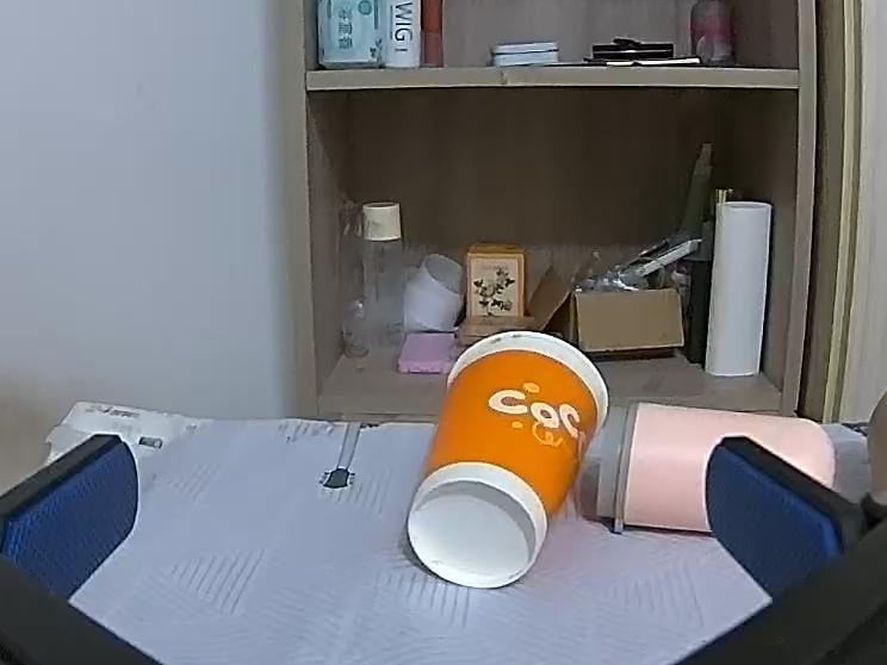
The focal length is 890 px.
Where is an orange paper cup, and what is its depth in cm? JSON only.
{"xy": [512, 473], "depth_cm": 37.8}
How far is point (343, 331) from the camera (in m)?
0.963
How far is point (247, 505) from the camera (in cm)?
46.0
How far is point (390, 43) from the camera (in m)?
0.840
